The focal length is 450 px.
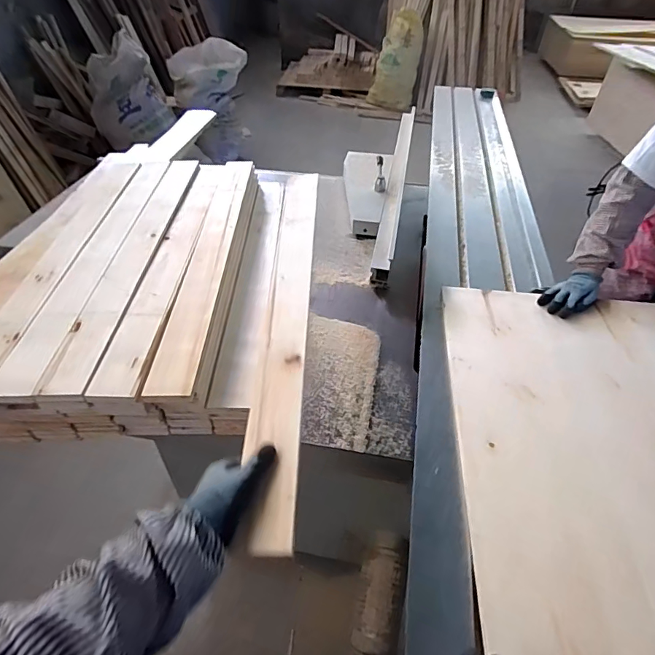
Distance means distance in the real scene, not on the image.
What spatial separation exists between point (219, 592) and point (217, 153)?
1941mm

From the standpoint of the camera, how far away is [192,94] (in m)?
2.192

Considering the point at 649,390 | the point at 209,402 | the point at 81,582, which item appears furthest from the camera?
the point at 649,390

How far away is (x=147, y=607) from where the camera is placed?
384 mm

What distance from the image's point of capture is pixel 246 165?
109.9 centimetres

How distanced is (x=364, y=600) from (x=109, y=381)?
0.703m

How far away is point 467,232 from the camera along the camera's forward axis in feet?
3.873

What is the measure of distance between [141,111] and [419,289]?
1.645 meters

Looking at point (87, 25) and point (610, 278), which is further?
point (87, 25)

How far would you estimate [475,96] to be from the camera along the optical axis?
1963 millimetres

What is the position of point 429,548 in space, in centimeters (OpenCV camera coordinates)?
(13.6, 29.2, 59.2)

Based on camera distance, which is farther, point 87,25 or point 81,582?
point 87,25

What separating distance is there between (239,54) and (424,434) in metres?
2.271

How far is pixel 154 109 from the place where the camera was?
202.2cm

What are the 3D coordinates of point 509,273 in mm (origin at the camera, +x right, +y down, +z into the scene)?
(432, -129, 1060)

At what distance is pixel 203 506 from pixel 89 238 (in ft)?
2.014

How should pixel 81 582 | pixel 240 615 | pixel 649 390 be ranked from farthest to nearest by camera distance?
pixel 240 615
pixel 649 390
pixel 81 582

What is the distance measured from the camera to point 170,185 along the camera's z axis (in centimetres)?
101.9

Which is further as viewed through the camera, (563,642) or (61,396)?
(61,396)

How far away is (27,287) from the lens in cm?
73.0

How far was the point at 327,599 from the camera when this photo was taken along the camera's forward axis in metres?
1.135

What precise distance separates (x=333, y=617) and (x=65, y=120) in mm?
2044

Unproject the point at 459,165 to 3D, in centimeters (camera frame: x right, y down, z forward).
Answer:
(43.6, -53.4, 146.9)
